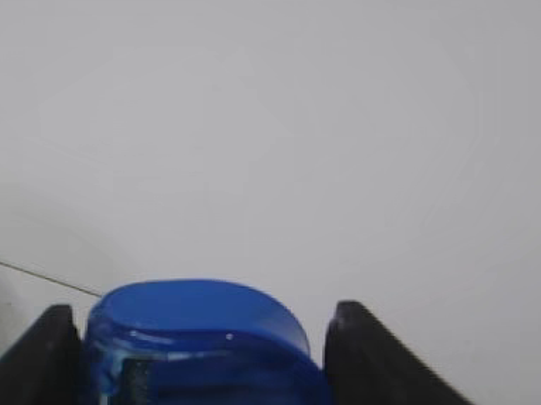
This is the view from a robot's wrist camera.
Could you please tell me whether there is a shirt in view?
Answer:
No, there isn't.
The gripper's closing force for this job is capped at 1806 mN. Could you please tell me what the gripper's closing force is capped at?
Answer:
1806 mN
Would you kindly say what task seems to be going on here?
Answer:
Gripping a glossy blue object
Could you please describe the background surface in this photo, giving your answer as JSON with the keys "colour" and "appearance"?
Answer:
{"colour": "pale grey", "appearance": "plain and smooth"}
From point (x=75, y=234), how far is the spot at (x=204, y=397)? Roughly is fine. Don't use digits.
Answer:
Twenty-eight centimetres
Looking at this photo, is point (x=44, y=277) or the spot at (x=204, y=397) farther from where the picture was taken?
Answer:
Point (x=44, y=277)
